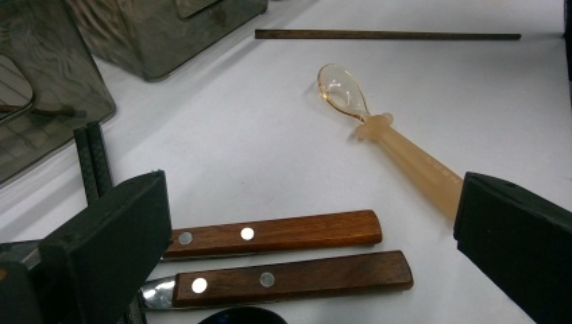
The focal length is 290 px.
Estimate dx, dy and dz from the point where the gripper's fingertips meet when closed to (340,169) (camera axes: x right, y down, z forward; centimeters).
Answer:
(2.2, -0.3, 5.5)

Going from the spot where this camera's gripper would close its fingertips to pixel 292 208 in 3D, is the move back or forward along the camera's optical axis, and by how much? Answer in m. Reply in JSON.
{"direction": "forward", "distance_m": 0.037}

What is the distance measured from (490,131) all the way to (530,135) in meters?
0.027

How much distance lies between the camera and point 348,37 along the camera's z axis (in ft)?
0.865

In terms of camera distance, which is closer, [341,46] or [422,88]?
[422,88]

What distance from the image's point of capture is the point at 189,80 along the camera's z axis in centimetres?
21.2

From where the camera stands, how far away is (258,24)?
270mm

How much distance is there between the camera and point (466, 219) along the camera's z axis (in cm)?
7.9

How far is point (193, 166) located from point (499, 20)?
346 mm

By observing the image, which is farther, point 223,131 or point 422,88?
point 422,88

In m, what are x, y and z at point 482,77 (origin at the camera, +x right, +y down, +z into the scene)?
(0.160, -0.069, 0.237)

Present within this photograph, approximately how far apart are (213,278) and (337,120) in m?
0.125

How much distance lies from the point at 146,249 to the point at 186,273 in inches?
2.05

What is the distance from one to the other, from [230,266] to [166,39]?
157 mm

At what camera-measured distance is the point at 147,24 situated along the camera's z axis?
0.595 feet

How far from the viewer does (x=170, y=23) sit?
0.194 meters

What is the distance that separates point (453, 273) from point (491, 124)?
121mm

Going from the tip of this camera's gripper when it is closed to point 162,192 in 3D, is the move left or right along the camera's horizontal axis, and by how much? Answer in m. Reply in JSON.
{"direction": "left", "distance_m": 0.043}

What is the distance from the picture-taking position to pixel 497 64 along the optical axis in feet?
0.827

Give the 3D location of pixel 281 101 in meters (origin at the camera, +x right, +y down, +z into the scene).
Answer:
(-0.003, -0.042, 0.204)

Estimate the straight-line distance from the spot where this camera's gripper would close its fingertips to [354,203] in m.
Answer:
0.052

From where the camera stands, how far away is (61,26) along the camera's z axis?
0.456ft

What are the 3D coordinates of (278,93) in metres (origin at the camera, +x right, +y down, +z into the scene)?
(-0.005, -0.049, 0.209)

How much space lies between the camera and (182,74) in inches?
8.52

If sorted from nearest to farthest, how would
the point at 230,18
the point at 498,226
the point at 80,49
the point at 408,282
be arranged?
the point at 498,226 < the point at 408,282 < the point at 80,49 < the point at 230,18

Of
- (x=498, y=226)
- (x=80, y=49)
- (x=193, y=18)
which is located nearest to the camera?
(x=498, y=226)

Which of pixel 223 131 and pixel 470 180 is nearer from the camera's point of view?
pixel 470 180
